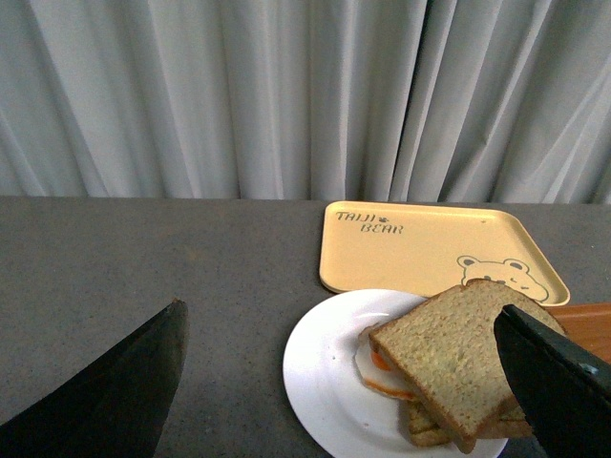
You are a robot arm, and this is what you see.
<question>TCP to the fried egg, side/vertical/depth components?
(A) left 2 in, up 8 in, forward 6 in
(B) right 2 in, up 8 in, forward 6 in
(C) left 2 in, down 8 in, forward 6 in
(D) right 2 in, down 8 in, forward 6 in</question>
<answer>(D)</answer>
